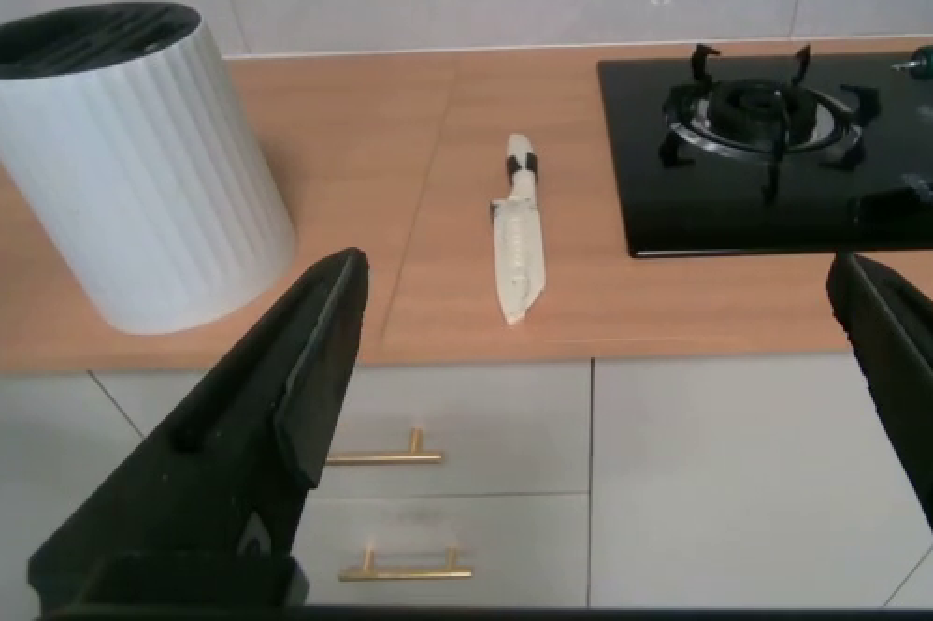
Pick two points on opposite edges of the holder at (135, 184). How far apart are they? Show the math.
Actual size ≈ 24.2 cm
Edge pixels: (61, 10), (196, 327)
Apparent size = √((196 - 61)² + (327 - 10)²) = 345 px
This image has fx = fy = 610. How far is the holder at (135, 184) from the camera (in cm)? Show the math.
Depth = focal length × actual size / apparent size = 610 × 24.2 / 345 = 42.8 cm
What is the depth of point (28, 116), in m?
0.36
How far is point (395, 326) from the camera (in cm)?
46.4
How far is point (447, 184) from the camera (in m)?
0.60
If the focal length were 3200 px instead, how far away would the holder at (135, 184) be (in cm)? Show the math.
Depth = focal length × actual size / apparent size = 3200 × 24.2 / 345 = 224.5 cm
